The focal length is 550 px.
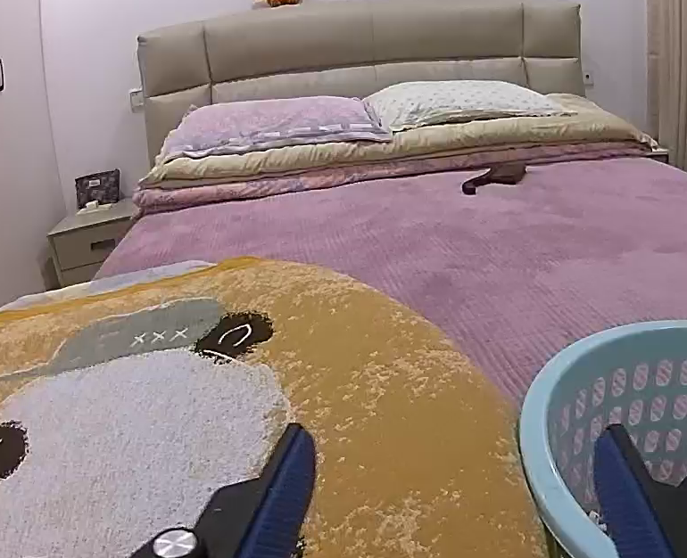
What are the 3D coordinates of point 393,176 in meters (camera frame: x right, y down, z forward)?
(0.145, -0.306, 1.620)

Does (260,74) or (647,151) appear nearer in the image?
(647,151)

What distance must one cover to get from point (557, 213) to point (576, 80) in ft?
4.53

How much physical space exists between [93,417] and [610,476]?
0.30 meters

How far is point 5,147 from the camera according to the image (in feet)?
5.87

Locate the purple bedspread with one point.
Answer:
(640, 260)

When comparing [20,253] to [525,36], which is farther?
[525,36]

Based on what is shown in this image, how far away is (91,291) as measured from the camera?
0.49m

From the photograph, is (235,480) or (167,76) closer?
(235,480)

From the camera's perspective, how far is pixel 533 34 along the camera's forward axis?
2.13 m

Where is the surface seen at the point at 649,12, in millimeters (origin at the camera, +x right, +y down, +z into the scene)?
(1430, -1358, 2187)

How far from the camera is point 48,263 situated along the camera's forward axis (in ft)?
6.96

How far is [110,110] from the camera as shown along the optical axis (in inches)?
88.29

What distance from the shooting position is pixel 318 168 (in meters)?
1.65

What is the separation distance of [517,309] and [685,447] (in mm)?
415

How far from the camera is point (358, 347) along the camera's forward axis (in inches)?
13.05

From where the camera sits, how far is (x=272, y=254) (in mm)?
1120

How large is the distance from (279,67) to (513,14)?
3.311ft
